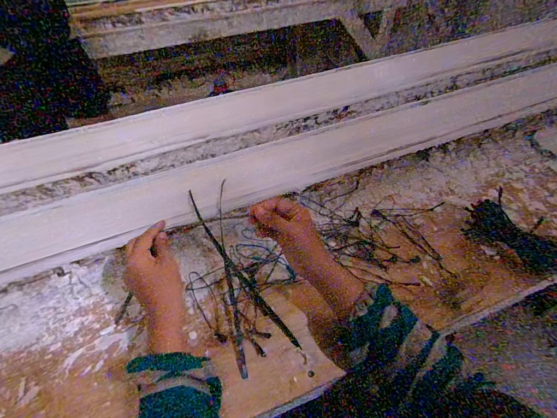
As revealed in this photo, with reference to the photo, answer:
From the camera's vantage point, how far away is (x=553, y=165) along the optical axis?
0.598 m

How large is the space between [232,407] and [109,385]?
16.0 cm

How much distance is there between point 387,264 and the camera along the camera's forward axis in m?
0.503

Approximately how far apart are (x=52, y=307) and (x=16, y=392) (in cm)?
10.8

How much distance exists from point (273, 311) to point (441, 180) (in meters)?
0.428

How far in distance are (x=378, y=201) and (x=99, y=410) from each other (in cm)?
52.7

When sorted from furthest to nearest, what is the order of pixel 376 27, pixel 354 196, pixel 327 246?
pixel 376 27
pixel 354 196
pixel 327 246

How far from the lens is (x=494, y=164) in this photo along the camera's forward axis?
665 millimetres

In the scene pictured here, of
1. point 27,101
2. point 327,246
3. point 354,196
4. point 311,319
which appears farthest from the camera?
point 27,101

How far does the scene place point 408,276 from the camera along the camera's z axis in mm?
489

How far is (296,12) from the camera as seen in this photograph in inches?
59.88

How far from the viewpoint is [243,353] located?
41.4cm

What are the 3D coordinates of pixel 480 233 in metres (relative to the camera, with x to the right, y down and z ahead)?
(0.331, 0.040, 0.525)

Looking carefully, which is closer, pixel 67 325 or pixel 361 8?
pixel 67 325

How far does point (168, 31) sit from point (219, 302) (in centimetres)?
131.3

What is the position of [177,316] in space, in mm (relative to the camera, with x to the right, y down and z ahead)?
(-127, 136, 397)

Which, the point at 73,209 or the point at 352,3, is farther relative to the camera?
the point at 352,3

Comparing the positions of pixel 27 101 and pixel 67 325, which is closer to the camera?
pixel 67 325

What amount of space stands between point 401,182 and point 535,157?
0.862ft

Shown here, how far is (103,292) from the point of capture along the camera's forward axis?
1.551 feet

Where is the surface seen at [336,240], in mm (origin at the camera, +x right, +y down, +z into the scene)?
(97, 52, 531)

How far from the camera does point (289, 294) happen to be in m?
0.461

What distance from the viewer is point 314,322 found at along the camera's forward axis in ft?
1.412
